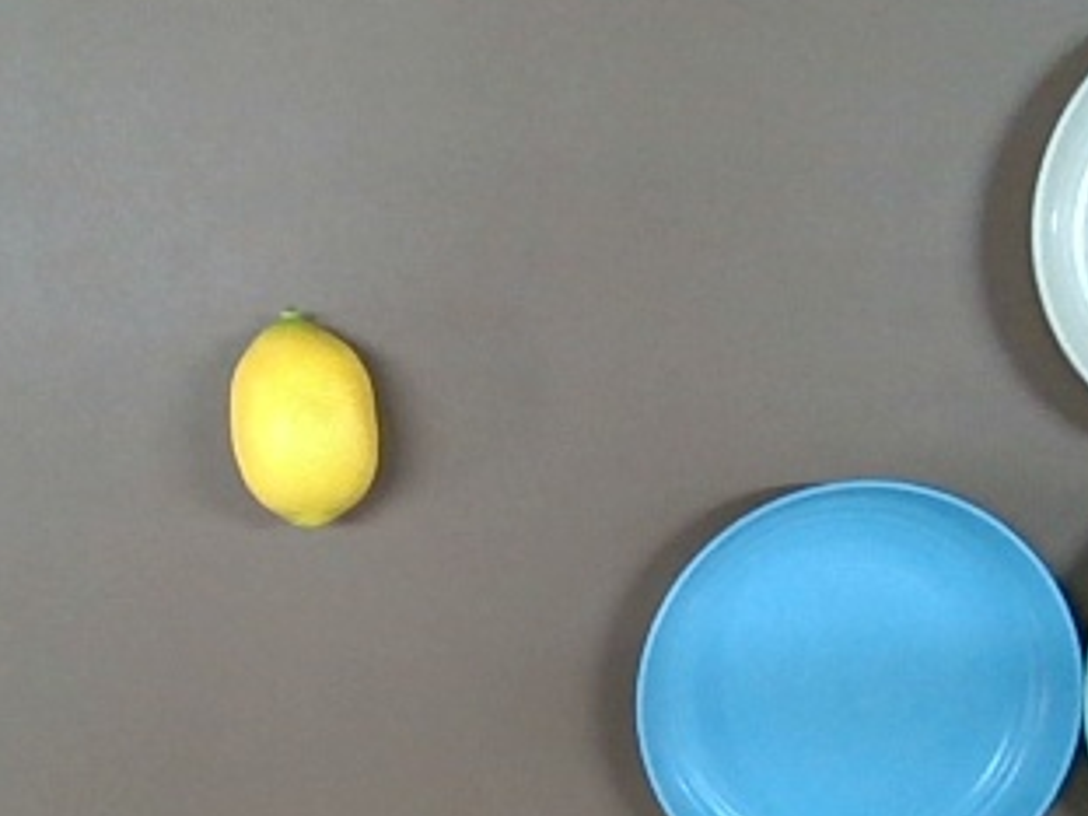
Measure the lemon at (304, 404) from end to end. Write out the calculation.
Real span ≈ 8.7 cm
Endpoints: (304, 316), (304, 523)
Span in the image = 523 - 316 = 207 px
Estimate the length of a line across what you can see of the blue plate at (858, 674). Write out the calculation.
Real span ≈ 19.7 cm
Endpoints: (638, 696), (1079, 696)
Span in the image = 1079 - 638 = 441 px
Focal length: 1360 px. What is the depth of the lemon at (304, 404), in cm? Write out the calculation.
Depth = focal length * real span / span in the image = 1360 * 8.7 / 207 = 57.2 cm
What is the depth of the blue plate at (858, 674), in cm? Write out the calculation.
Depth = focal length * real span / span in the image = 1360 * 19.7 / 441 = 60.8 cm
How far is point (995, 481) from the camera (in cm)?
61.1
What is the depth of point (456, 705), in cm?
63.5
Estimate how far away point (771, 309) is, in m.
0.604
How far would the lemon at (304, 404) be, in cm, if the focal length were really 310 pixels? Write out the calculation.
Depth = focal length * real span / span in the image = 310 * 8.7 / 207 = 13.0 cm
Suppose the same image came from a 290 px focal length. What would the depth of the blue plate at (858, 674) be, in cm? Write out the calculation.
Depth = focal length * real span / span in the image = 290 * 19.7 / 441 = 13.0 cm
